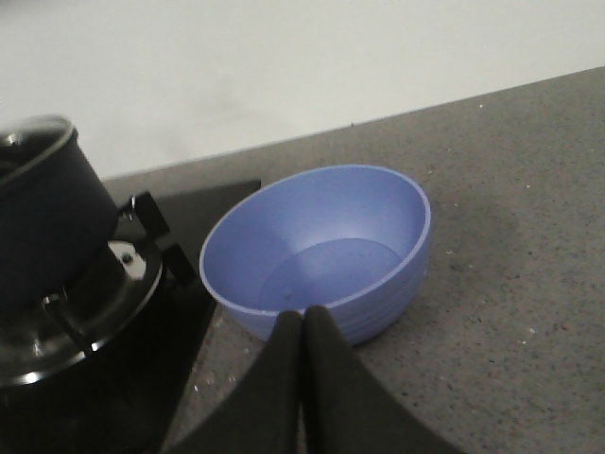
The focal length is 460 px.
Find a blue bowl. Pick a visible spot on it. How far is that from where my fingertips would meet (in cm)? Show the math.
Where the fingertips would meet: at (308, 342), depth ≈ 11.7 cm
Blue bowl: at (331, 236), depth ≈ 36.4 cm
Forward = object depth - fingertip depth = 36.4 - 11.7 = 24.7 cm
Right of the fingertips ≈ 1.9 cm
Down from the fingertips ≈ -1.6 cm
Distance = √(forward² + right² + down²) = √(24.7² + 1.9² + (-1.6)²) = 24.8 cm
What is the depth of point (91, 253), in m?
0.345
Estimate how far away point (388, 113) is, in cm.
57.4
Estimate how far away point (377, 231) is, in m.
0.341
